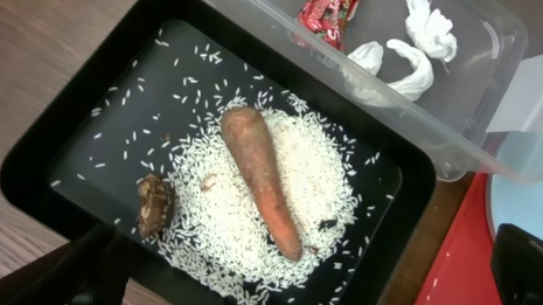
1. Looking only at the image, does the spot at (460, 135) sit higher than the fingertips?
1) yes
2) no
1
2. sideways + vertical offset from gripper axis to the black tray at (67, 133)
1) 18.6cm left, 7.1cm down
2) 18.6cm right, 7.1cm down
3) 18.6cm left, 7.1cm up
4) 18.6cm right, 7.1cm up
1
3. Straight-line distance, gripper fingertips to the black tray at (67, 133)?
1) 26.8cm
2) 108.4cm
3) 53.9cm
1
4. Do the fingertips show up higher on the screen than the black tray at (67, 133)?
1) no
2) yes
1
